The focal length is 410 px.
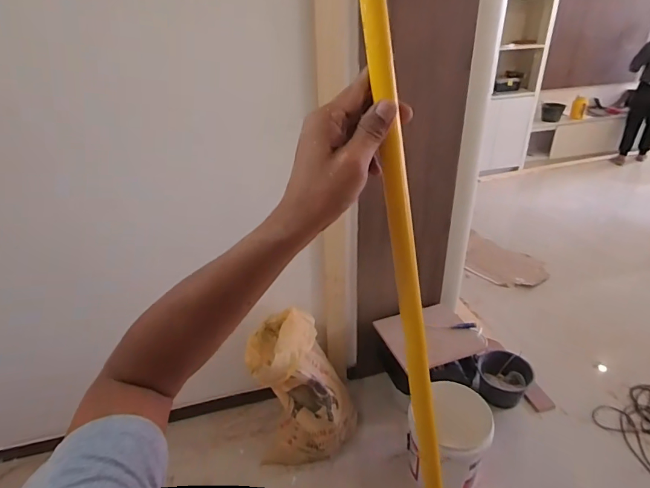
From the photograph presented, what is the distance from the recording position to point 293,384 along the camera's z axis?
1645mm

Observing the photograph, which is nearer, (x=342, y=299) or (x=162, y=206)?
(x=342, y=299)

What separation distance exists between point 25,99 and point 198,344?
5.531 ft

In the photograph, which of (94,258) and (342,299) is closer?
(342,299)

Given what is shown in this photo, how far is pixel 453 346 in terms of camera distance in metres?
1.853

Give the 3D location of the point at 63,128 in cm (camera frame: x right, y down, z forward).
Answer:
(-111.8, -49.2, 176.8)

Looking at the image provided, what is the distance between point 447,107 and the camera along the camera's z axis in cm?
155.9

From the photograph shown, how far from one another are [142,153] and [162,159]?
4.10 inches

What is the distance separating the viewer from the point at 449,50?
4.778 ft

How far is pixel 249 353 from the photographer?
161.3 centimetres

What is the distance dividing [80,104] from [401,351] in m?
1.787

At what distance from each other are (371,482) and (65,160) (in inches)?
76.06

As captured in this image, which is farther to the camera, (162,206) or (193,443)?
(162,206)

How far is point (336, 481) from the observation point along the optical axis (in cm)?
176.9

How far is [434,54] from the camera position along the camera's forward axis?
1.435 meters

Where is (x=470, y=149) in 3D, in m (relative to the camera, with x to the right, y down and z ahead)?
(0.608, -0.393, 1.719)

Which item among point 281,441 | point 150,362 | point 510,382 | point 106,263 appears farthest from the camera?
point 106,263

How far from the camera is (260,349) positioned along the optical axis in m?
1.776

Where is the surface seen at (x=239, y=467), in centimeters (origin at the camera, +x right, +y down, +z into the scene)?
(-39.4, 103.0, 190.5)

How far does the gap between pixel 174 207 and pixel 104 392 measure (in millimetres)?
2106

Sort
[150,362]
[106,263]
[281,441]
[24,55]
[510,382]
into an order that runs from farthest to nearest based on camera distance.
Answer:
[106,263] > [510,382] > [281,441] > [24,55] > [150,362]

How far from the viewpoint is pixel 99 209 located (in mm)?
2094

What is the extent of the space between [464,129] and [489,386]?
125.9 centimetres
